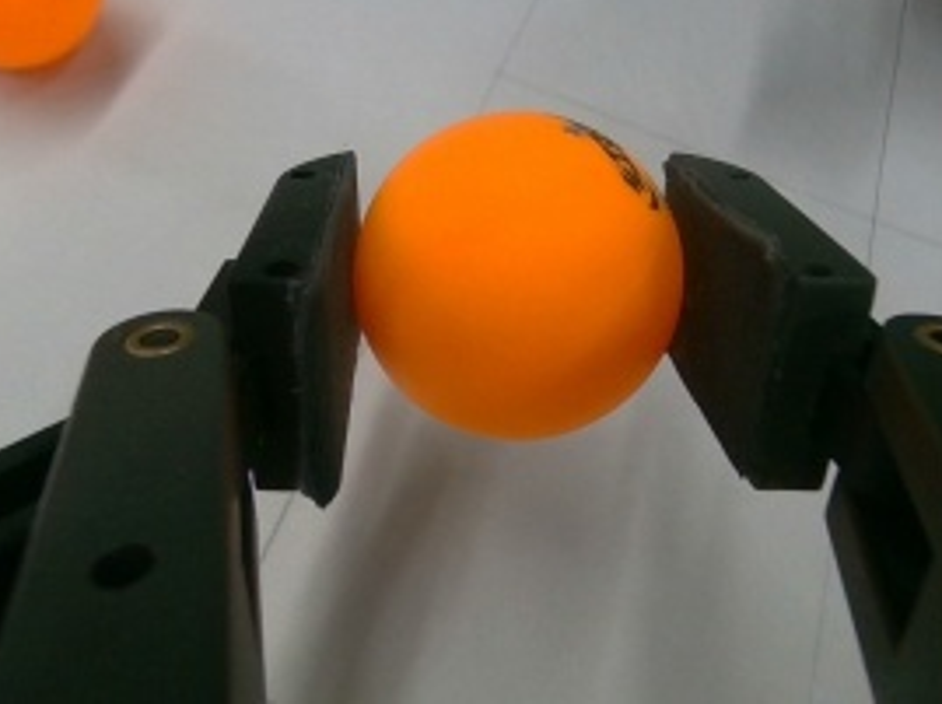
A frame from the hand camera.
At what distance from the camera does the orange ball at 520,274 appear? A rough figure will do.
Roughly 3 inches from the viewpoint.
